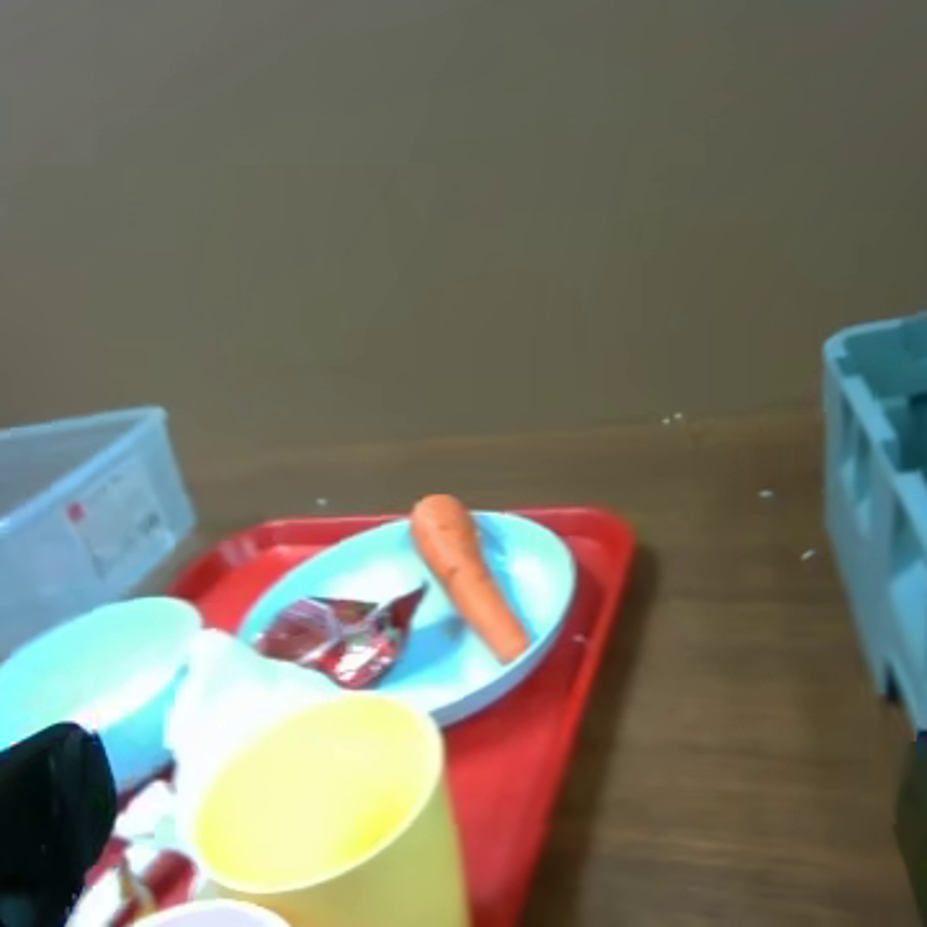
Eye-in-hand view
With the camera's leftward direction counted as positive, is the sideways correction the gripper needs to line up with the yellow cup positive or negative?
positive
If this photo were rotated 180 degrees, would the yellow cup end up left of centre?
no
